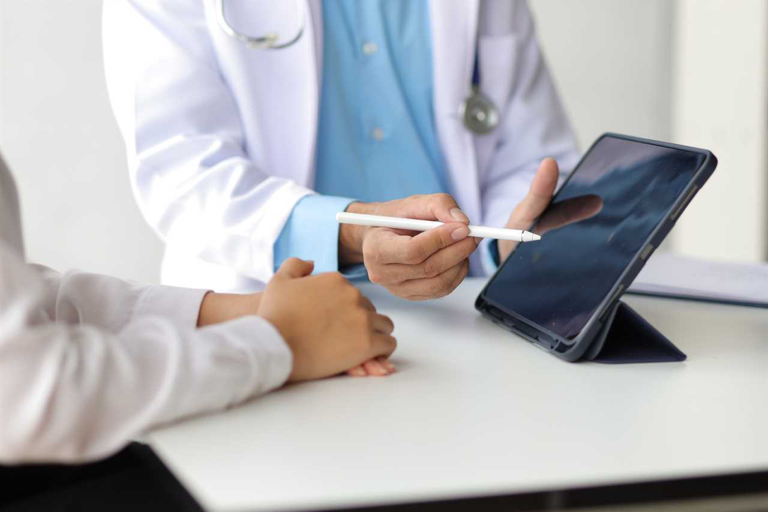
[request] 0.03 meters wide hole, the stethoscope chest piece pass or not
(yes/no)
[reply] no
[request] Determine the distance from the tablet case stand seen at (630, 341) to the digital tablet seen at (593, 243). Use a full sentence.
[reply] A straight line from the tablet case stand seen at (630, 341) to the digital tablet seen at (593, 243) would be 0.084 meters long.
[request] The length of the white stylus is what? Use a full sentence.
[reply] The maximum extent of the white stylus is roughly 0.164 meters.
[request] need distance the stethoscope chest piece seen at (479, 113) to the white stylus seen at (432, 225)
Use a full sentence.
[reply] The 3D distance between the stethoscope chest piece seen at (479, 113) and the white stylus seen at (432, 225) comes to 0.436 meters.
